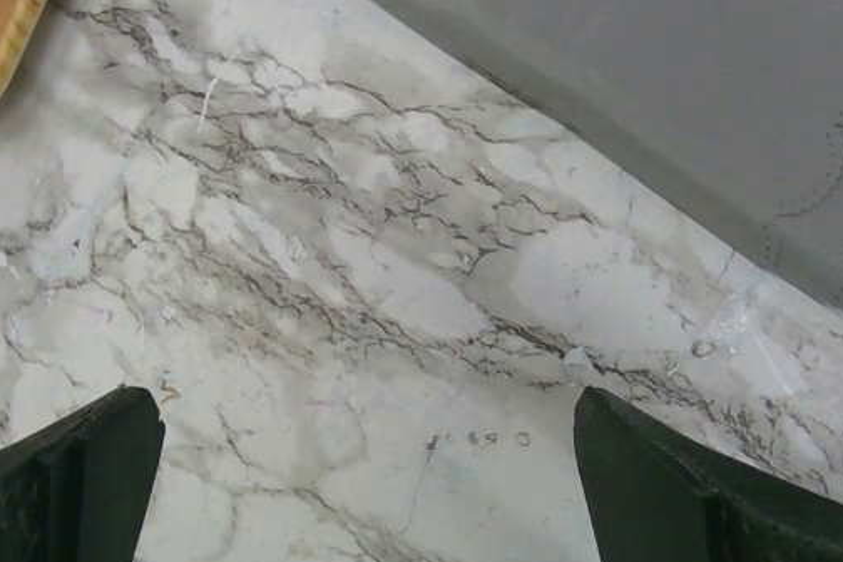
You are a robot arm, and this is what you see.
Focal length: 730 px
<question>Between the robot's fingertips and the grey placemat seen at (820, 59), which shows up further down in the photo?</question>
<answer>The robot's fingertips.</answer>
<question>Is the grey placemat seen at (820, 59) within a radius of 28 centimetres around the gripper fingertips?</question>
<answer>Yes.</answer>
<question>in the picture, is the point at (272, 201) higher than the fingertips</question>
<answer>Yes.</answer>
